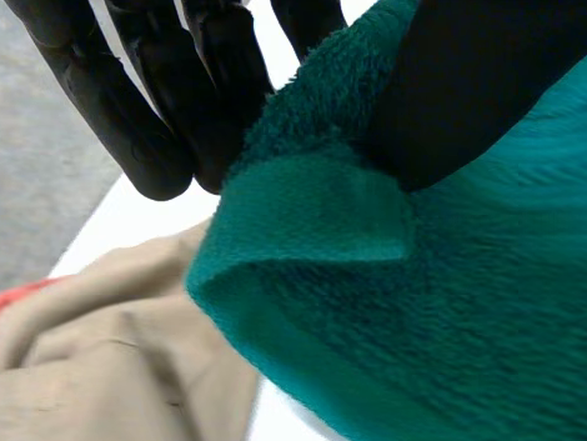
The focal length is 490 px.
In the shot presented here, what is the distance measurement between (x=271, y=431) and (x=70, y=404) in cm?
7.1

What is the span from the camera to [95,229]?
452 mm

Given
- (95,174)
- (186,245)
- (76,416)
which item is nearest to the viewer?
(76,416)

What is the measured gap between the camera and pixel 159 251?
0.784ft

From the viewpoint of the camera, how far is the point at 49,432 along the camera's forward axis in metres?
0.16

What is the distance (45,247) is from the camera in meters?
0.46

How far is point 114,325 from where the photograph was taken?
0.607 feet

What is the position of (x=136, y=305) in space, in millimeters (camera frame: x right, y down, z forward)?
(-69, 37, 215)

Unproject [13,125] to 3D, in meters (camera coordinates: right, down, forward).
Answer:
(-0.258, -0.087, 0.437)

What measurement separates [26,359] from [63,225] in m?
0.26

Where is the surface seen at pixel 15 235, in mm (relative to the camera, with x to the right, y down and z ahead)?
(-259, 14, 449)

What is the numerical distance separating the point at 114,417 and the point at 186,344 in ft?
0.15

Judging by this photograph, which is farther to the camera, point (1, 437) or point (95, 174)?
point (95, 174)

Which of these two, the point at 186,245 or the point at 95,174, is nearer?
the point at 186,245

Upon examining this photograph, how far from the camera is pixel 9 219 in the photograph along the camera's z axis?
0.45 m

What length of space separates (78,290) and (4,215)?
25.8 centimetres

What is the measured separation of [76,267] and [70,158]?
0.11 meters

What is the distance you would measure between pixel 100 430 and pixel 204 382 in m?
0.04

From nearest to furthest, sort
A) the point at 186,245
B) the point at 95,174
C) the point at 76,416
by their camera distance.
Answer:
the point at 76,416 → the point at 186,245 → the point at 95,174

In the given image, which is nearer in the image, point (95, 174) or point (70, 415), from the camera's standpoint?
point (70, 415)

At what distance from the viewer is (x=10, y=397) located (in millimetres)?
202

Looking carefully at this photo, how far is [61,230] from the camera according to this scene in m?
0.47

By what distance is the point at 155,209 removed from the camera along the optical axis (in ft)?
1.25
